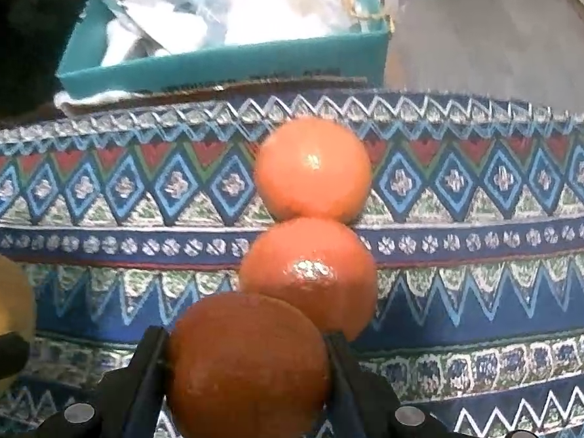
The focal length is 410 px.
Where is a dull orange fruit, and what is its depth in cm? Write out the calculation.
Pixel: (311, 166)
Endpoints: (254, 167), (371, 170)
Span in pixels = sqrt((371 - 254)**2 + (170 - 167)**2) = 117 px
Physical span ~ 6.0 cm
Distance from the camera = focal length * physical span / span in pixels = 410 * 6.0 / 117 = 21.0 cm
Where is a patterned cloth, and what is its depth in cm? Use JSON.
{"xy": [512, 317], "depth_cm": 19.2}
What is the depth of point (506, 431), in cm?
16.2
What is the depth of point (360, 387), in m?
0.087
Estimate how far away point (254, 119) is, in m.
0.264
